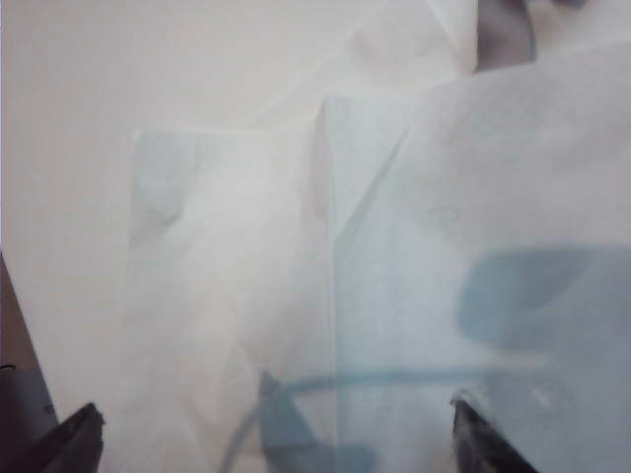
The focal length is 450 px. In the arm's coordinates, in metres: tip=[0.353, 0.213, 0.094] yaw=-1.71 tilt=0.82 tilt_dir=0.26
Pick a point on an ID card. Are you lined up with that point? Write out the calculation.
ID card: at (532, 297)
Spot straight below the gripper: (360, 380)
Offset right in the picture ≈ 0.052 m
Offset up in the picture ≈ 0.026 m
Picture right, in the arm's axes = (cos(yaw), sin(yaw)) = (cos(-1.71), sin(-1.71)) = (-0.139, -0.990)
Picture up, in the arm's axes = (-sin(yaw), cos(yaw)) = (0.990, -0.139)
Move = offset right × picture right + offset up × picture up = 0.052 × (-0.139, -0.990) + 0.026 × (0.990, -0.139) = (0.019, -0.055) m
Target = tip + move = (0.353, 0.213) + (0.019, -0.055) = (0.372, 0.158) m
Length of the move = √(0.019² + (-0.055)²) = 0.058 m
Lined up (within 0.02 m)? 0.058 ≥ 0.02, so no
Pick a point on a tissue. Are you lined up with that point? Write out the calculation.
Tissue: at (247, 256)
Spot straight below the gripper: (360, 380)
Offset right in the picture ≈ -0.046 m
Offset up in the picture ≈ 0.042 m
Picture right, in the arm's axes = (cos(yaw), sin(yaw)) = (cos(-1.71), sin(-1.71)) = (-0.139, -0.990)
Picture up, in the arm's axes = (-sin(yaw), cos(yaw)) = (0.990, -0.139)
Move = offset right × picture right + offset up × picture up = -0.046 × (-0.139, -0.990) + 0.042 × (0.990, -0.139) = (0.048, 0.040) m
Target = tip + move = (0.353, 0.213) + (0.048, 0.040) = (0.401, 0.253) m
Length of the move = √(0.048² + 0.040²) = 0.062 m
Lined up (within 0.02 m)? 0.062 ≥ 0.02, so no
